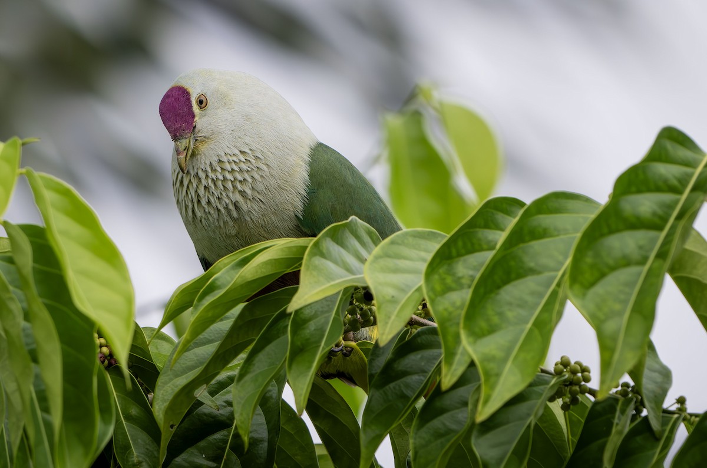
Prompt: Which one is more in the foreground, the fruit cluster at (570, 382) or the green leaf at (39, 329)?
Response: the green leaf

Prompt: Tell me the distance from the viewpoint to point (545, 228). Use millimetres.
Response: 561 mm

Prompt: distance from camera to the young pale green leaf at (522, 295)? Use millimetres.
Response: 540 mm

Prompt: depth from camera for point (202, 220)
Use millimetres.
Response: 932 mm

